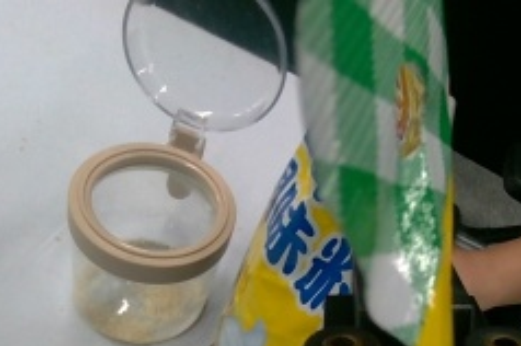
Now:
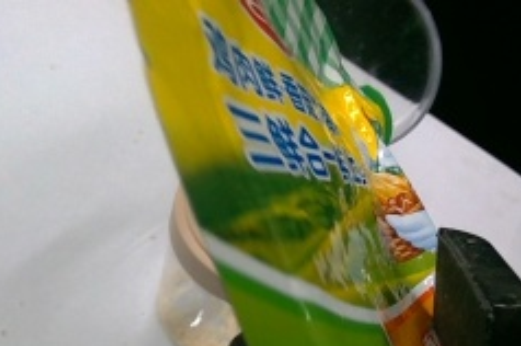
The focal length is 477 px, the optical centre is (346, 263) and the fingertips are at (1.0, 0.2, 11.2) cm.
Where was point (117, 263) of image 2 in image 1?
[26, 269]
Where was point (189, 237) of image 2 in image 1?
[92, 235]
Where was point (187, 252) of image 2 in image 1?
[94, 248]
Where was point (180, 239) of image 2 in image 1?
[83, 237]
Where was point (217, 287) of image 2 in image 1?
[133, 274]
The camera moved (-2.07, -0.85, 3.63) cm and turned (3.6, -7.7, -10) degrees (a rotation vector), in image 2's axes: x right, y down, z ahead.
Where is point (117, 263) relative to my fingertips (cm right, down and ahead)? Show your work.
In image 1: (26, 269)
Lens distortion: small, but the shift is too small to rely on once the turn is undone
Estimated depth ≈ 27.3 cm
Right of the camera = (x - centre x) * depth / focal length = (117 - 346) * 27.3 / 477 = -13.1 cm
Down from the camera = (y - centre y) * depth / focal length = (263 - 263) * 27.3 / 477 = 0.0 cm
From the fingertips = (right, down, depth) - fingertips = (-13.1, 0.0, 27.3) - (1.0, 0.2, 11.2) = (-14.1, -0.2, 16.1) cm
Would closing now pinch that exact spot? no
